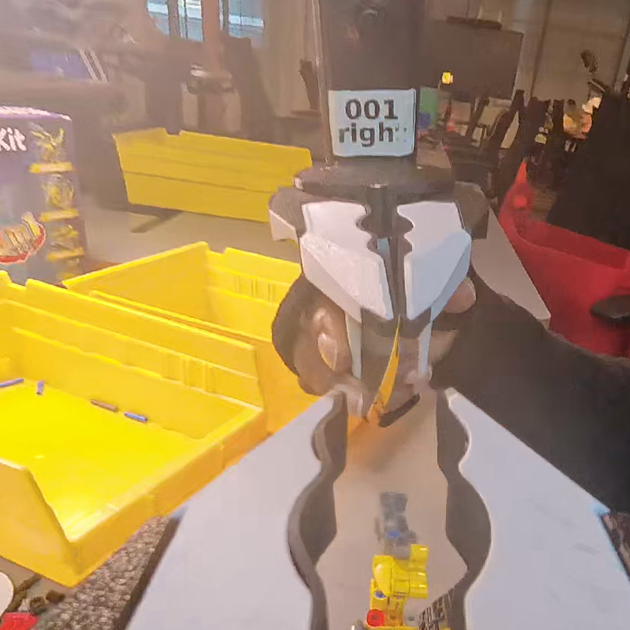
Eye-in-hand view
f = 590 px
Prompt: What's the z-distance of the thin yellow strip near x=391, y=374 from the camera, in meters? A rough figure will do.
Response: 0.19

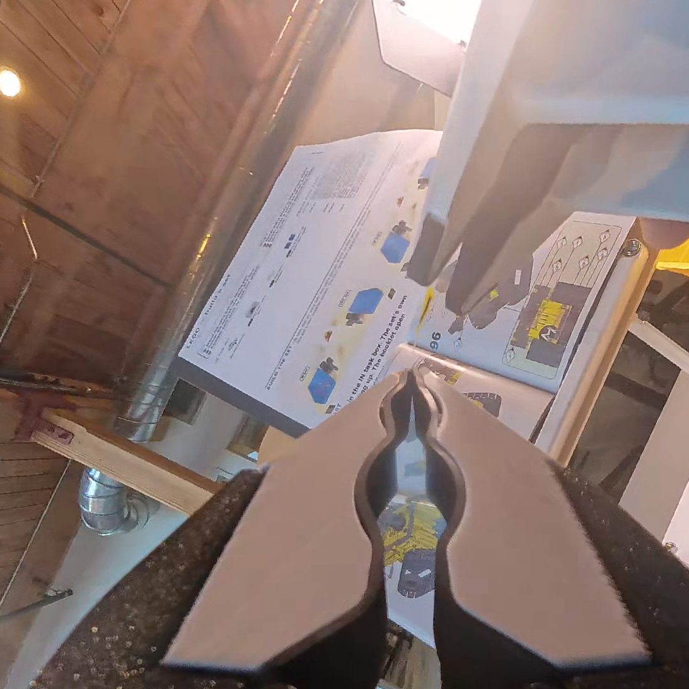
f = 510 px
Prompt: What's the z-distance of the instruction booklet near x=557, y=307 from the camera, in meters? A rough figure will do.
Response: 0.32

